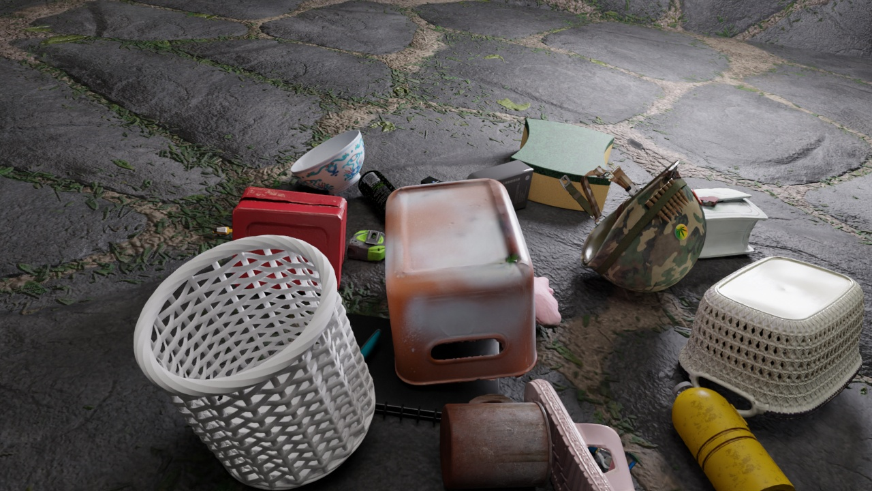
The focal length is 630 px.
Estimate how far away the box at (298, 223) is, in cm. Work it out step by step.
Edges: (232, 236), (345, 236)
True size ≈ 16.6 cm
Size in the image = 345 − 232 = 113 px
Depth = focal length × true size / size in the image = 630 × 16.6 / 113 = 92.5 cm
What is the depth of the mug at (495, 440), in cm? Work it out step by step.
Edges: (439, 445), (551, 445)
True size ≈ 12.2 cm
Size in the image = 551 − 439 = 112 px
Depth = focal length × true size / size in the image = 630 × 12.2 / 112 = 68.6 cm
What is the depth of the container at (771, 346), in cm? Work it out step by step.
Edges: (678, 357), (861, 357)
True size ≈ 24.8 cm
Size in the image = 861 − 678 = 183 px
Depth = focal length × true size / size in the image = 630 × 24.8 / 183 = 85.4 cm
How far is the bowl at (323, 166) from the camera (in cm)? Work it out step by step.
Edges: (292, 175), (362, 135)
True size ≈ 14.7 cm
Size in the image = √((362 − 292)² + (175 − 135)²) = 81 px
Depth = focal length × true size / size in the image = 630 × 14.7 / 81 = 114.3 cm
